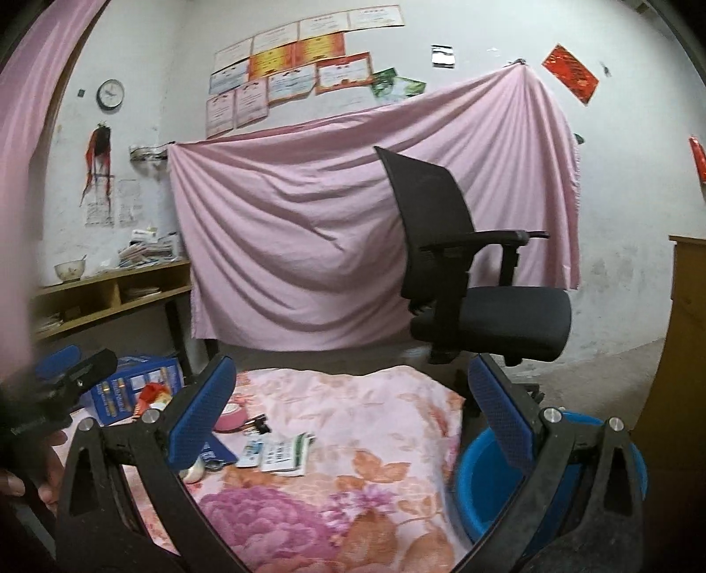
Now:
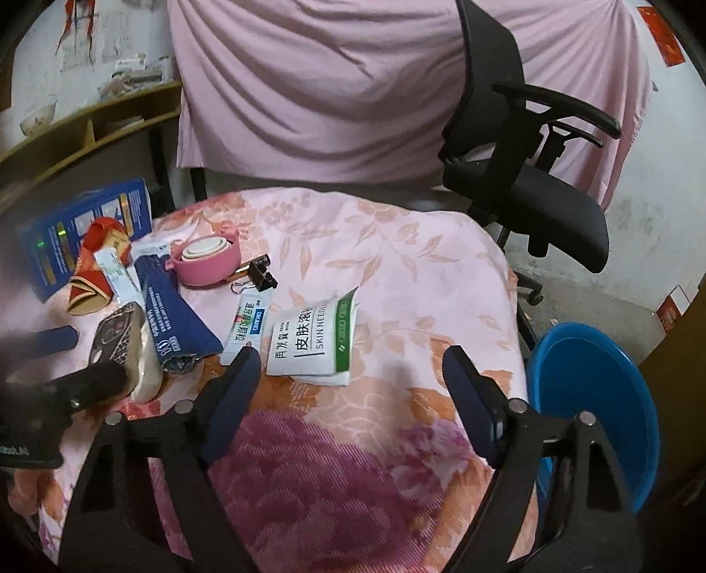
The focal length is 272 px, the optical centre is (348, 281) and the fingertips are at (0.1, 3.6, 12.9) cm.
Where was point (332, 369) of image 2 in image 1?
[292, 466]
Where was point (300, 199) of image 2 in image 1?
[285, 377]
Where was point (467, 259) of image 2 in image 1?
[388, 401]
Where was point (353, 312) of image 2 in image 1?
[305, 439]
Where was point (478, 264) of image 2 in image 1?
[397, 402]
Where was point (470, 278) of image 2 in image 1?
[389, 412]
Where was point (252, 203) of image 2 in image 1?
[254, 381]
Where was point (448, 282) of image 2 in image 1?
[373, 418]
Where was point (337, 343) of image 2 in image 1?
[296, 453]
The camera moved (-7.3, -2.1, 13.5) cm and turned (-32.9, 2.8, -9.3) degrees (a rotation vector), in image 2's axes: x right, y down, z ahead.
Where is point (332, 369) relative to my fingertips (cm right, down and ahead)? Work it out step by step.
In image 1: (292, 466)
Lens distortion: too large to triangulate
Estimated depth ~ 13.2 cm
Right of the camera = (x - centre x) * depth / focal length = (332 - 348) * 13.2 / 272 = -0.8 cm
Down from the camera = (y - centre y) * depth / focal length = (369 - 281) * 13.2 / 272 = 4.3 cm
Offset = (right, down, depth) - fingertips = (-0.8, 4.3, 13.2) - (0.1, 3.6, 12.9) = (-0.9, 0.7, 0.3) cm
Between the fingers? yes
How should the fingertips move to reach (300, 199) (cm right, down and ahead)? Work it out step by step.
In image 1: (285, 377)
Lens distortion: too large to triangulate
Estimated depth ~ 27.1 cm
Right of the camera ~ -4.9 cm
Down from the camera ~ -8.5 cm
Offset = (right, down, depth) - fingertips = (-4.9, -8.5, 27.1) - (0.1, 3.6, 12.9) = (-5.0, -12.1, 14.2) cm
Between the fingers? no
